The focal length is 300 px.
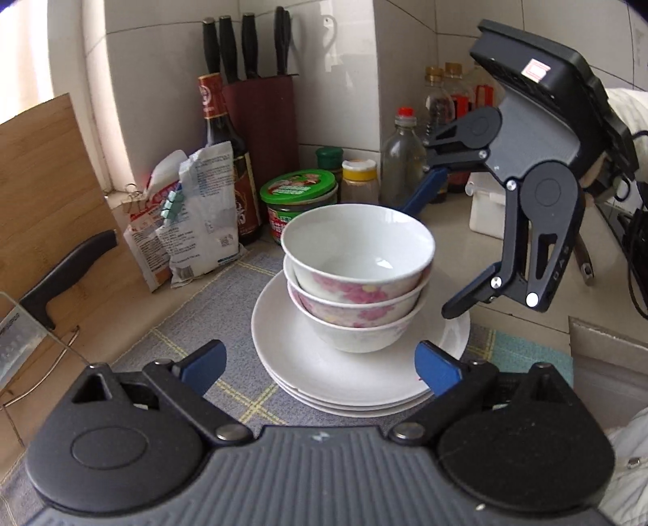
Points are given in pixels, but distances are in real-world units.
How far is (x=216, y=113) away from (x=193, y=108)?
3.94 inches

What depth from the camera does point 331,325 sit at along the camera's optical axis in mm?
192

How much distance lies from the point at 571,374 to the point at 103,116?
65.8 cm

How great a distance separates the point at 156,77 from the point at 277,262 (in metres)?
0.324

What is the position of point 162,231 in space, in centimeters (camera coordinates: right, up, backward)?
(-18.8, 4.8, -32.1)

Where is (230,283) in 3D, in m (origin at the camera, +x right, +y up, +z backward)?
(-0.110, -0.014, -0.355)

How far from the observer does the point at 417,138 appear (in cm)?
36.8

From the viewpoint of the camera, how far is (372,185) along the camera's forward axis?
39.6 centimetres

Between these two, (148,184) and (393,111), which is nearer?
(148,184)

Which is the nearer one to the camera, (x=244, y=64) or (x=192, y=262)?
(x=192, y=262)

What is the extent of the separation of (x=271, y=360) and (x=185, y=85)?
0.407 meters

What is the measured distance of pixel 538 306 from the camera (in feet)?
0.427

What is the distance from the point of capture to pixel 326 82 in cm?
38.8

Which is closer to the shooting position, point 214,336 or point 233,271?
point 214,336

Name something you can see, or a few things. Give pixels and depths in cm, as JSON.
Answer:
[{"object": "knife block", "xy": [259, 117], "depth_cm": 37.9}, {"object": "green-lidded jar", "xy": [300, 194], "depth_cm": 36.0}, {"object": "soy sauce bottle", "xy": [246, 185], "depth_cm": 38.0}, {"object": "white box", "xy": [486, 215], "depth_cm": 38.3}]

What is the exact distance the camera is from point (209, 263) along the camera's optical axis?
0.362 meters

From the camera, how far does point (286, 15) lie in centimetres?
31.9

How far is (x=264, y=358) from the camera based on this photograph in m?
0.211
